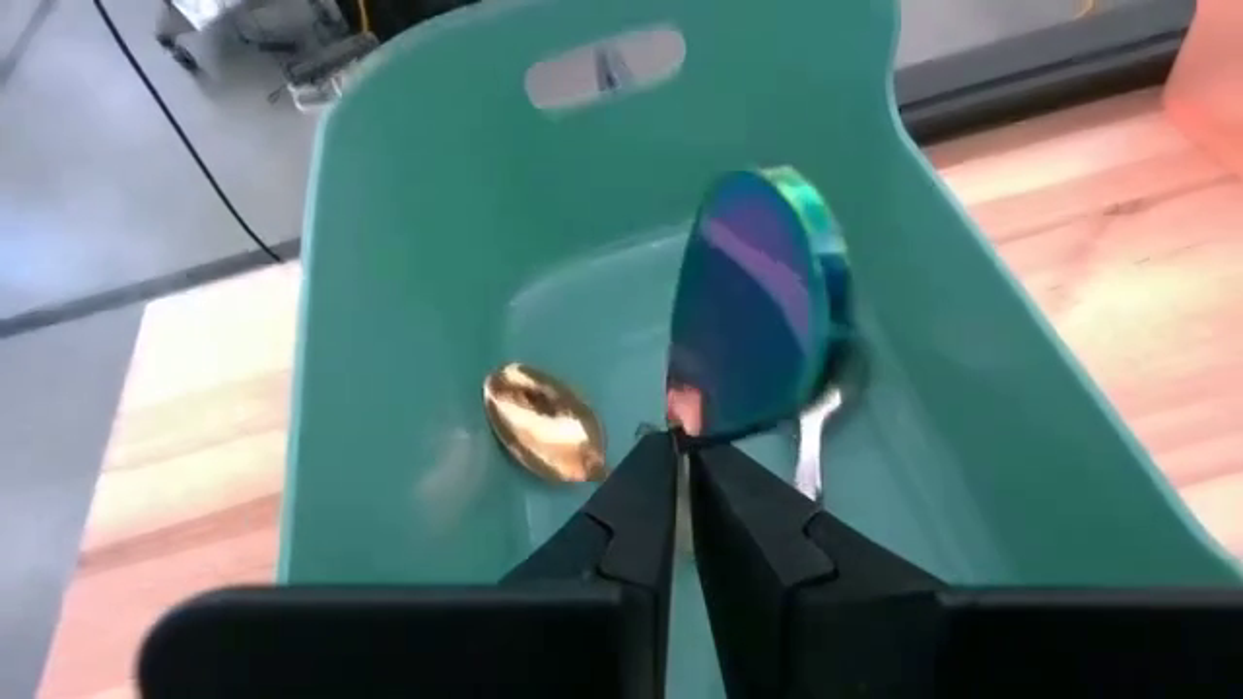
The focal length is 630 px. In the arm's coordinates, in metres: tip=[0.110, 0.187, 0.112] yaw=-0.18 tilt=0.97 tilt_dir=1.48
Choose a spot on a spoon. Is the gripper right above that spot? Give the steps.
Spoon: at (540, 420)
Spot straight below the gripper: (709, 625)
Offset right in the picture ≈ -0.056 m
Offset up in the picture ≈ 0.068 m
Picture right, in the arm's axes = (cos(yaw), sin(yaw)) = (cos(-0.18), sin(-0.18)) = (0.984, -0.179)
Picture up, in the arm's axes = (-sin(yaw), cos(yaw)) = (0.179, 0.984)
Move = offset right · picture right + offset up · picture up = -0.056 · (0.984, -0.179) + 0.068 · (0.179, 0.984) = (-0.043, 0.077) m
Target = tip + move = (0.110, 0.187) + (-0.043, 0.077) = (0.067, 0.264) m
Distance to move = √((-0.043)² + 0.077²) = 0.088 m
Lined up (within 0.02 m)? 0.088 ≥ 0.02, so no
